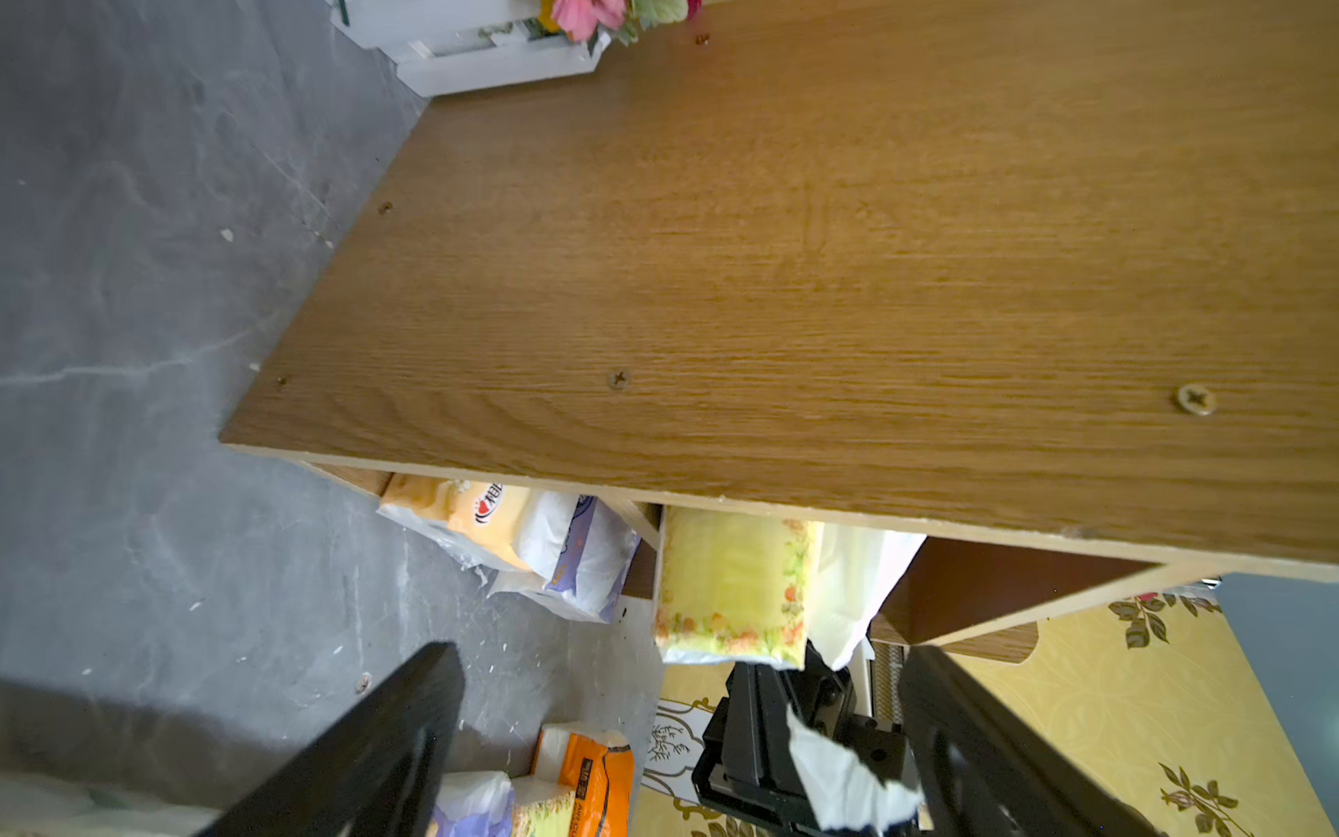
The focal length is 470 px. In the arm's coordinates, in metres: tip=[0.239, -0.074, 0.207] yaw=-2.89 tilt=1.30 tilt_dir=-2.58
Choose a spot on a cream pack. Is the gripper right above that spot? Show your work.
Cream pack: at (464, 515)
Going straight down, the gripper lands at: (69, 544)
Error right in the picture ~ 0.099 m
Error up in the picture ~ -0.023 m (measured in the arm's xy plane; from this camera angle, the point appears above the landing spot)
Picture right, in the arm's axes = (cos(yaw), sin(yaw)) = (cos(-2.89), sin(-2.89)) = (-0.969, -0.249)
Picture up, in the arm's axes = (-sin(yaw), cos(yaw)) = (0.249, -0.969)
Move = error right * picture right + error up * picture up = 0.099 * (-0.969, -0.249) + (-0.023) * (0.249, -0.969) = (-0.102, -0.002) m
New position = tip + move = (0.239, -0.074) + (-0.102, -0.002) = (0.137, -0.076) m
Distance to move = sqrt((-0.102)**2 + (-0.002)**2) = 0.102 m
Lined up (within 0.02 m)? 0.102 >= 0.02, so no
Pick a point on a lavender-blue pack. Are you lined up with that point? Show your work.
Lavender-blue pack: at (586, 552)
Going straight down, the gripper lands at: (69, 544)
Error right in the picture ~ 0.189 m
Error up in the picture ~ -0.082 m
Picture right, in the arm's axes = (cos(yaw), sin(yaw)) = (cos(-2.89), sin(-2.89)) = (-0.969, -0.249)
Picture up, in the arm's axes = (-sin(yaw), cos(yaw)) = (0.249, -0.969)
Move = error right * picture right + error up * picture up = 0.189 * (-0.969, -0.249) + (-0.082) * (0.249, -0.969) = (-0.204, 0.032) m
New position = tip + move = (0.239, -0.074) + (-0.204, 0.032) = (0.035, -0.042) m
Distance to move = sqrt((-0.204)**2 + 0.032**2) = 0.206 m
Lined up (within 0.02 m)? 0.206 >= 0.02, so no
